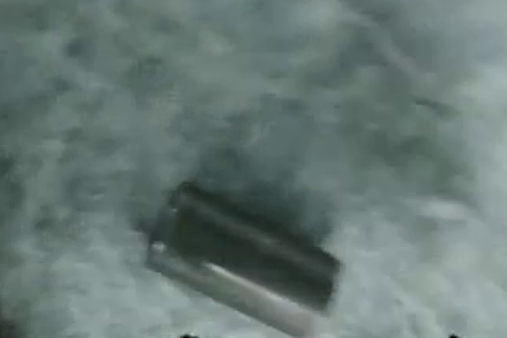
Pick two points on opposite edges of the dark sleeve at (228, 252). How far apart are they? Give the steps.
Real size ~ 3.7 cm
Edge pixels: (157, 219), (332, 300)
Size in the image = sqrt((332 - 157)**2 + (300 - 219)**2) = 193 px
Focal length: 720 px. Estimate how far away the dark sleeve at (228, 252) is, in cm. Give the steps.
Depth = focal length * real size / size in the image = 720 * 3.7 / 193 = 13.8 cm
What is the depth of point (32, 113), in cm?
13.5
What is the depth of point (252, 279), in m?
0.133
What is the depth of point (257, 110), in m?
0.143
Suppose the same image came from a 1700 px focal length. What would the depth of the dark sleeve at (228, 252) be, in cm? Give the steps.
Depth = focal length * real size / size in the image = 1700 * 3.7 / 193 = 32.6 cm
